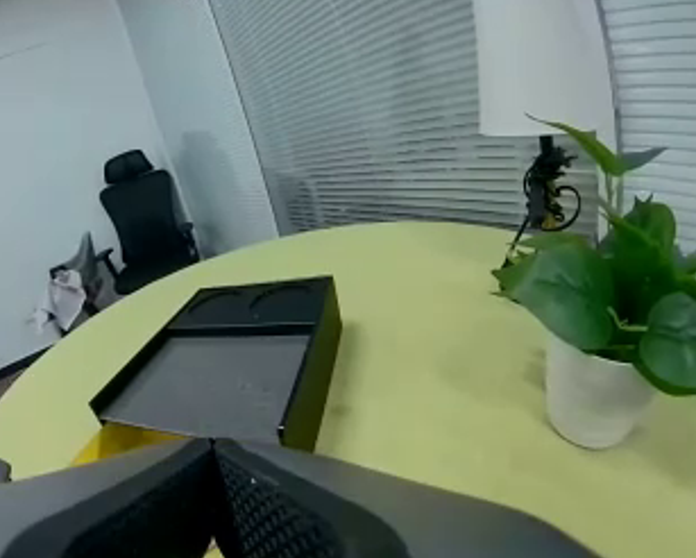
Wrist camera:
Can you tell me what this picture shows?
A gripper reaches over a rounded yellow-green table holding a shallow black box and a leafy plant in a white pot, with an office chair and blinds in the background.

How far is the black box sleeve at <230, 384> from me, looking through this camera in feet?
1.0 ft

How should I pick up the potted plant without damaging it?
Grip it gently around the pot and keep it upright, avoiding the leaves.

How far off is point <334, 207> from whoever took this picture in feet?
3.6 ft

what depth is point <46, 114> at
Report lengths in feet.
4.8 ft

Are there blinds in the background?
Yes, there are blinds with horizontal slats behind the table.

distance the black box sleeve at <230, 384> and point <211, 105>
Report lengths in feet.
4.6 ft

